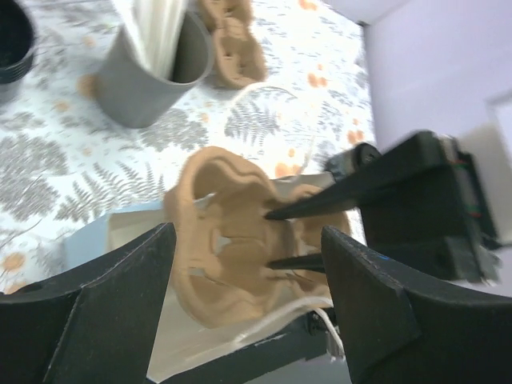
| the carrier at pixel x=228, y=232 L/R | left |
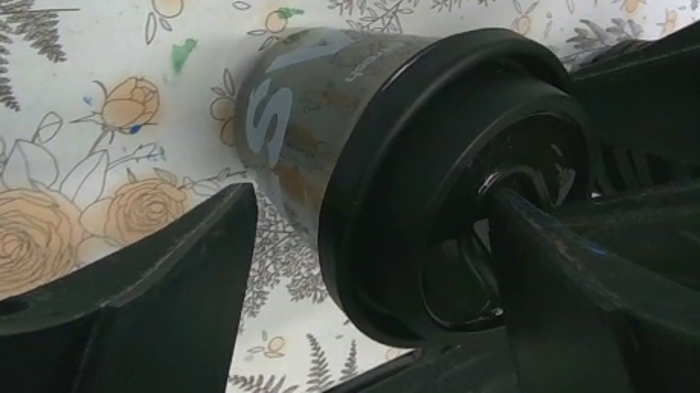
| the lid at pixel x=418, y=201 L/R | right |
